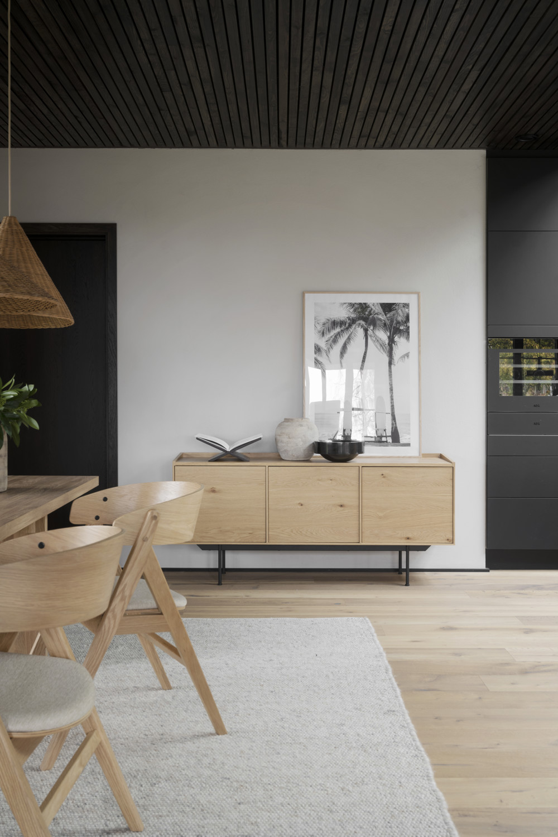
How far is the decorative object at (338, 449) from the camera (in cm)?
498.4
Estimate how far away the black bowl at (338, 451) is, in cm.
498.4
